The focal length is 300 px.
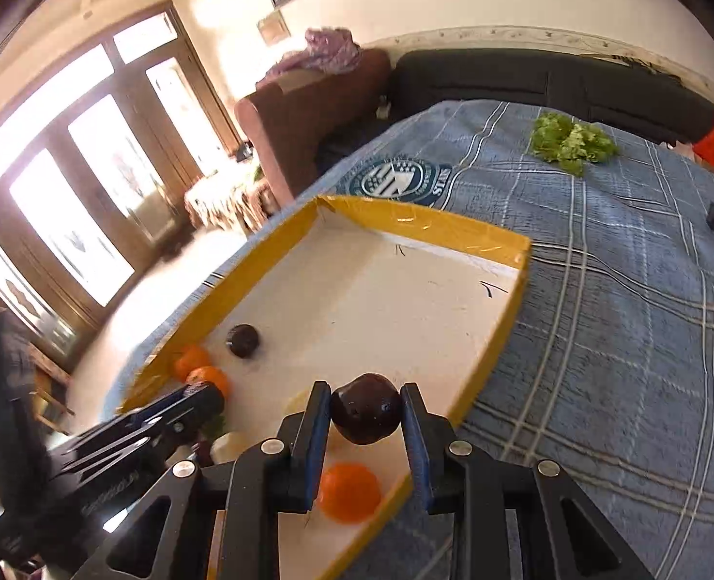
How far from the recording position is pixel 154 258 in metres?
2.477

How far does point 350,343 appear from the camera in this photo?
22.0 centimetres

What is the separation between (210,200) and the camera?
1.938 meters

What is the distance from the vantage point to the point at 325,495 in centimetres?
12.3

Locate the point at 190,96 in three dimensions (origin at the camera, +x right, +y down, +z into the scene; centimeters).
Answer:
(-171.3, -204.3, 223.7)

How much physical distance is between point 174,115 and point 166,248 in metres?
1.389

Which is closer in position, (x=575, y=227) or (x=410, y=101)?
(x=575, y=227)

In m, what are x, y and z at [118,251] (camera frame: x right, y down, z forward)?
(-2.274, -0.426, 2.149)

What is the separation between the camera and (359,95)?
1.304 m

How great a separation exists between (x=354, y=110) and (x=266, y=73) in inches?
19.64

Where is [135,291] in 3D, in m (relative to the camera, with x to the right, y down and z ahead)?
(-2.117, -0.030, 2.266)

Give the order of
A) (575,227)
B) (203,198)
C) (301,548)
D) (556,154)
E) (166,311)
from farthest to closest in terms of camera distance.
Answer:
(203,198)
(166,311)
(556,154)
(575,227)
(301,548)

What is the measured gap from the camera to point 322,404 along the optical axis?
102mm

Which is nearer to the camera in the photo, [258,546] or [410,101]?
[258,546]

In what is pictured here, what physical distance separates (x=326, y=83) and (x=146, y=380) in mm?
1424

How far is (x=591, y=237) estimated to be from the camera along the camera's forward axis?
0.690 ft

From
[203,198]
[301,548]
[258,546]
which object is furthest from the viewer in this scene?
[203,198]

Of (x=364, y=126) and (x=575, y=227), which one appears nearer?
(x=575, y=227)

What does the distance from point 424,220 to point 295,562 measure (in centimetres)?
27.2

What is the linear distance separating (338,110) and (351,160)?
3.526 feet

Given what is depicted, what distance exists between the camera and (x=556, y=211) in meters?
0.245

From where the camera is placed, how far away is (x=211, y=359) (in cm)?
24.5

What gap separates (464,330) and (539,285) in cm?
7.6
